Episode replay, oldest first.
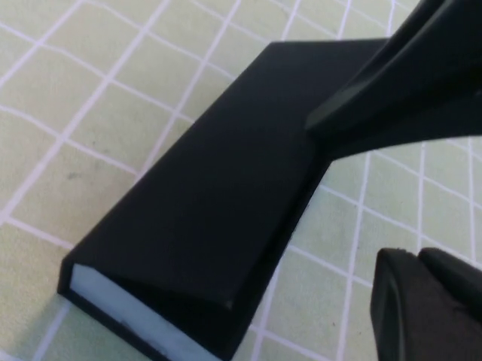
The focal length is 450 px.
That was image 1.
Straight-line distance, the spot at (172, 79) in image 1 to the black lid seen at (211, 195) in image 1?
around 11.4 cm
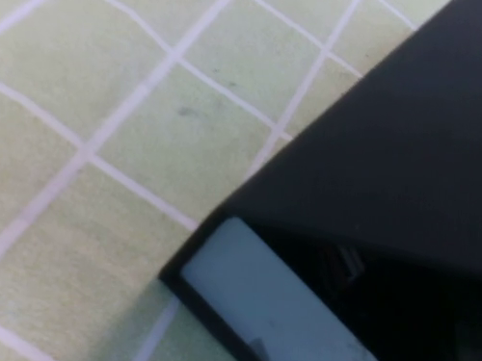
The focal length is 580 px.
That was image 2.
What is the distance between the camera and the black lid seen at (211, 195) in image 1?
around 16.9 cm
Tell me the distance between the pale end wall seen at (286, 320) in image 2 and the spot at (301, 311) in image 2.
around 0.5 cm
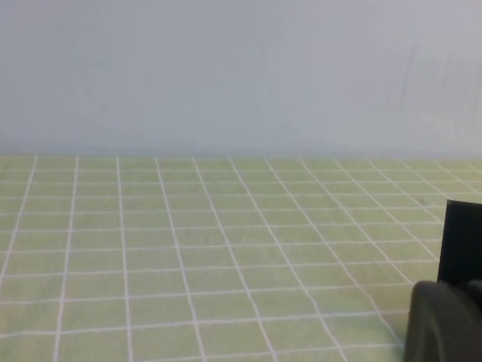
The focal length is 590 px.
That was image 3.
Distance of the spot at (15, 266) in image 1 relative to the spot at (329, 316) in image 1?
around 13.7 cm
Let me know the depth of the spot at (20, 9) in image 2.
around 16.0 cm
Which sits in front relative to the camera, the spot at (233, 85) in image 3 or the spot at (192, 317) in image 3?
the spot at (192, 317) in image 3
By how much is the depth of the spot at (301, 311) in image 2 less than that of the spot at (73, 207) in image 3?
49.1 cm
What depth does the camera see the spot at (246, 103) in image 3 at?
around 76.4 cm
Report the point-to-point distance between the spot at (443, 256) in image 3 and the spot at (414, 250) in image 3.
around 13.5 cm
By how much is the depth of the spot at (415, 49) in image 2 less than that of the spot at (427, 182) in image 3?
58.4 cm
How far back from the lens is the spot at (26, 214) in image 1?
around 18.9 cm
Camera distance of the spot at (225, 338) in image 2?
around 13.3 cm
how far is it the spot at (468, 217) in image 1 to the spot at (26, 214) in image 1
around 25.4 cm
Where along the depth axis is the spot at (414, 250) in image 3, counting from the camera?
around 56.5 cm
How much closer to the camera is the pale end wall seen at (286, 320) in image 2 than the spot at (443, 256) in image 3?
31.3 cm
